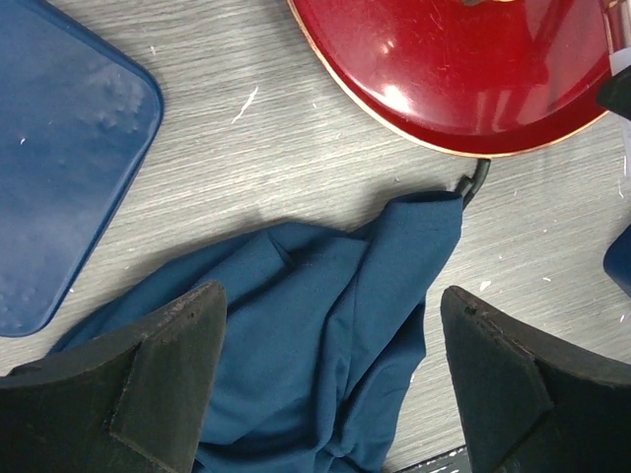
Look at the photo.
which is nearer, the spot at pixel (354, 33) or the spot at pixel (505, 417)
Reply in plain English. Comparing how far the spot at pixel (354, 33) and the spot at pixel (505, 417) are from the camera, the nearer is the spot at pixel (505, 417).
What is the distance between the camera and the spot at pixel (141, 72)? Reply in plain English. From the lens, the spot at pixel (141, 72) is about 23.0 cm away.
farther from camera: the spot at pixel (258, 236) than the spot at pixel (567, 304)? No
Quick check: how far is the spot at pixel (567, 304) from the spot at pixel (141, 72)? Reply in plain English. The spot at pixel (567, 304) and the spot at pixel (141, 72) sit about 39.6 cm from each other.
